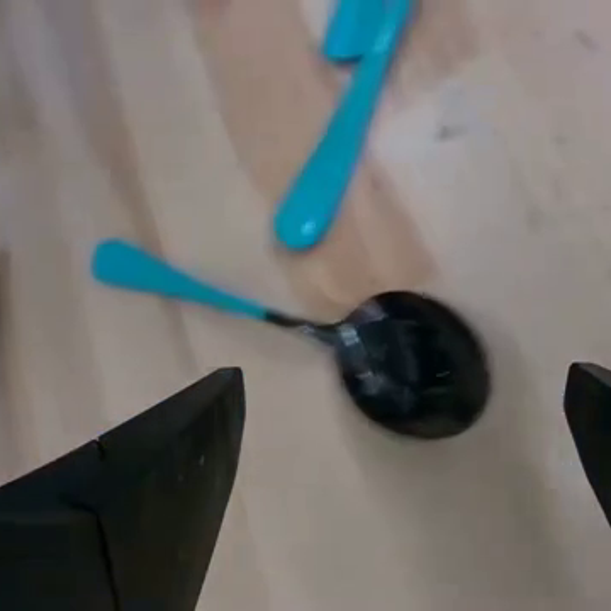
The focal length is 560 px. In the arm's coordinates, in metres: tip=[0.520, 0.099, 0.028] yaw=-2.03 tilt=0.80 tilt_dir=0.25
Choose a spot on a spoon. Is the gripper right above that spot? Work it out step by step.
Spoon: at (411, 360)
Spot straight below the gripper: (441, 400)
Error right in the picture ~ -0.009 m
Error up in the picture ~ 0.009 m
Picture right, in the arm's axes = (cos(yaw), sin(yaw)) = (cos(-2.03), sin(-2.03)) = (-0.443, -0.896)
Picture up, in the arm's axes = (-sin(yaw), cos(yaw)) = (0.896, -0.443)
Move = error right * picture right + error up * picture up = -0.009 * (-0.443, -0.896) + 0.009 * (0.896, -0.443) = (0.012, 0.004) m
Target = tip + move = (0.520, 0.099) + (0.012, 0.004) = (0.532, 0.103) m
Distance to move = sqrt(0.012**2 + 0.004**2) = 0.013 m
Lined up (within 0.02 m)? 0.013 < 0.02, so yes
